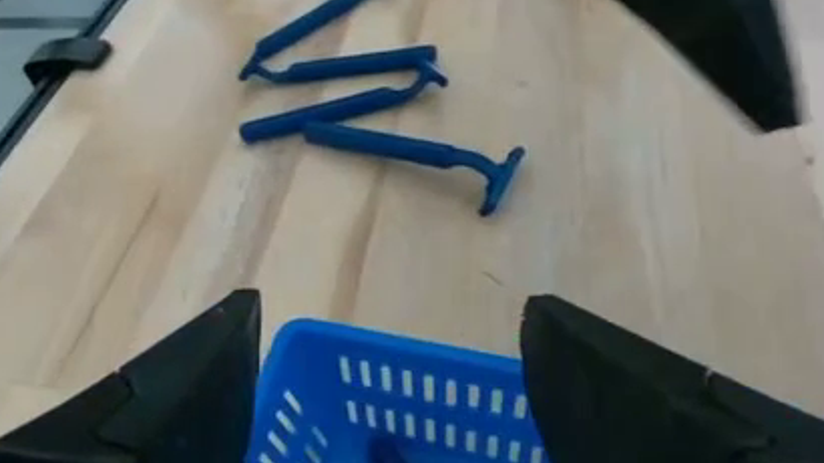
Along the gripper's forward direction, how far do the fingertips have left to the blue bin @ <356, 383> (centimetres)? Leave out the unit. 8.7
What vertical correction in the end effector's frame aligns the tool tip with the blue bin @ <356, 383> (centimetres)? down 7.6
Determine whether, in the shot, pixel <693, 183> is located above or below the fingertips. above
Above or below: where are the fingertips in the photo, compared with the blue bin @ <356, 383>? above
